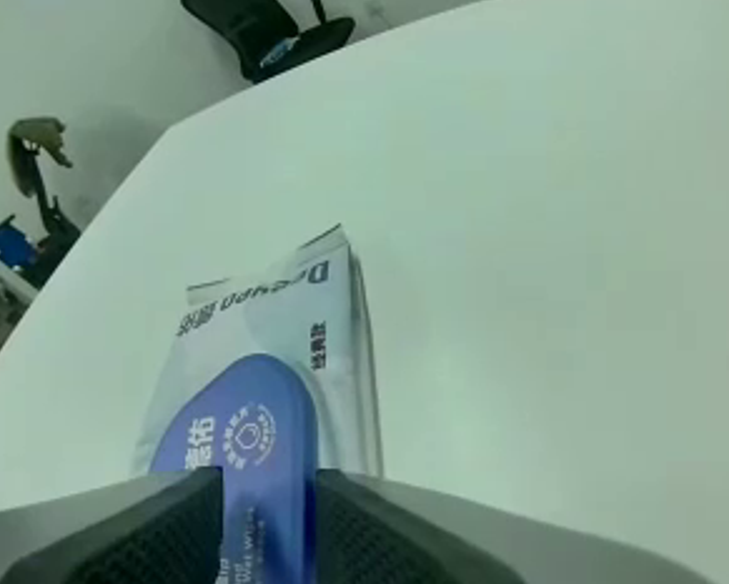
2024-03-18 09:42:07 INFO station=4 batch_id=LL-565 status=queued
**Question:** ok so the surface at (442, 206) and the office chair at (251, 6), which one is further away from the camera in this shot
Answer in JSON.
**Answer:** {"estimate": "office chair at (251, 6)"}

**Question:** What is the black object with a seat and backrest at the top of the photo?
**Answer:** It is a black office chair.

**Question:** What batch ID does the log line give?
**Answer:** The batch ID in the log line is LL-565.

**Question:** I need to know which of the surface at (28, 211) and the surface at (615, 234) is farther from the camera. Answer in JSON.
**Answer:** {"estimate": "surface at (28, 211)"}

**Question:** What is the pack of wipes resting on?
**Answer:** A white table

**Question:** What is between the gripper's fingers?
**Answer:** The blue lid of a wipes pack

